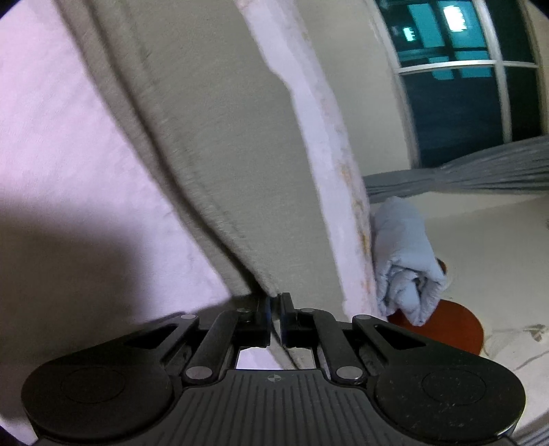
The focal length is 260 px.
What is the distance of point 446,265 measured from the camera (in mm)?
1483

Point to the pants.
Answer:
[224, 137]

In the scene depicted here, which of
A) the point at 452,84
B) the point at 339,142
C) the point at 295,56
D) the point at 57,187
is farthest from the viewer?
the point at 452,84

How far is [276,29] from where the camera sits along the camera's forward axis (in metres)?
0.36

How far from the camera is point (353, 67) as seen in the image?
136.9 centimetres

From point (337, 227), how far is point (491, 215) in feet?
6.83

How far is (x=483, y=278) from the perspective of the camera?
1259 millimetres

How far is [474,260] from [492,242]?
265 mm

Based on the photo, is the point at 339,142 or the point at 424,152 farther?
the point at 424,152

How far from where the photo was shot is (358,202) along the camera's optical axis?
0.94 meters

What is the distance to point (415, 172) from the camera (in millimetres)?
1718

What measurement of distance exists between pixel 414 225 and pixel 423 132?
94.6cm

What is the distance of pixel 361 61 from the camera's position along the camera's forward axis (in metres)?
1.33

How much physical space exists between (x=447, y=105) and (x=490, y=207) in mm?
989

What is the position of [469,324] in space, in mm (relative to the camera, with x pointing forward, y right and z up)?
(1058, 1063, -457)

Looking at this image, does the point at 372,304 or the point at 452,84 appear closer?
the point at 372,304

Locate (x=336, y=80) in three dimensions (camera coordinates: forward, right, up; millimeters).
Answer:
(1453, 410, 1076)

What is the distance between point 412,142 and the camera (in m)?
1.63
